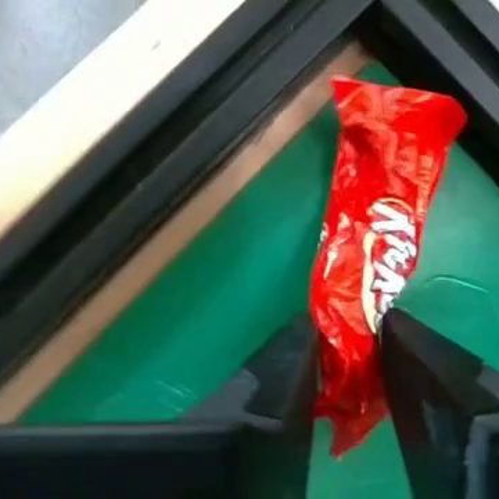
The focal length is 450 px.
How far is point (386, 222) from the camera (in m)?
0.101
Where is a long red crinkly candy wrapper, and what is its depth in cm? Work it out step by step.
Position in the image: (402, 122)
Opposite edges: (361, 441), (400, 87)
Size in pixels = √((400 − 361)² + (441 − 87)²) = 356 px
True size ≈ 8.1 cm
Depth = focal length × true size ÷ size in pixels = 450 × 8.1 ÷ 356 = 10.2 cm
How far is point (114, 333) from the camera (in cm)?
11.4
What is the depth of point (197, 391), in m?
0.117
